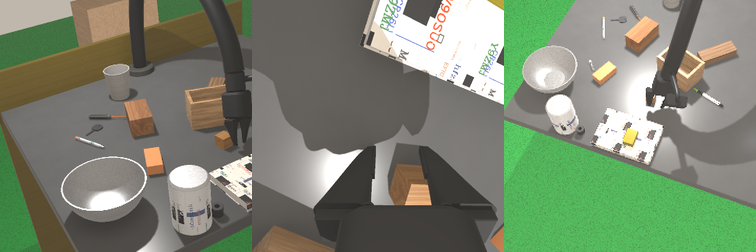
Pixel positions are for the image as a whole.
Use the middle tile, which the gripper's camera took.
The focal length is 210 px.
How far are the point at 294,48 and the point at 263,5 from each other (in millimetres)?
25

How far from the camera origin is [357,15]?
0.408ft

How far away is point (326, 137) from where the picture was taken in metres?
0.144

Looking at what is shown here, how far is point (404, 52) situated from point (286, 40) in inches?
2.71

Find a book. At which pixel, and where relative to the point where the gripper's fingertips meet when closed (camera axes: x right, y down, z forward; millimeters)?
(467,47), offset (42, -67, -24)

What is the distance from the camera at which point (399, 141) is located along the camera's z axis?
0.161m

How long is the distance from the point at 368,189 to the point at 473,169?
0.124 metres

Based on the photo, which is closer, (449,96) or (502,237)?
(449,96)

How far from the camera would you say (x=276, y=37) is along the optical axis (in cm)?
11.7

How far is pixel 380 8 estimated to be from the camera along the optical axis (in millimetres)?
108

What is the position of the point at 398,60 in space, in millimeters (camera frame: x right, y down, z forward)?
(14, -44, 139)

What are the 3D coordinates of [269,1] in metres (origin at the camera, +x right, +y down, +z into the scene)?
(-0.058, -0.067, 0.111)

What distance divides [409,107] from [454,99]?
0.126 ft

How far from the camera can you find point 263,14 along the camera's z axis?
0.112 m

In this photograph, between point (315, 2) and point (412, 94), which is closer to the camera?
point (315, 2)

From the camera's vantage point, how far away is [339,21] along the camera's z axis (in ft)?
0.403

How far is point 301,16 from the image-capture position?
4.60 inches
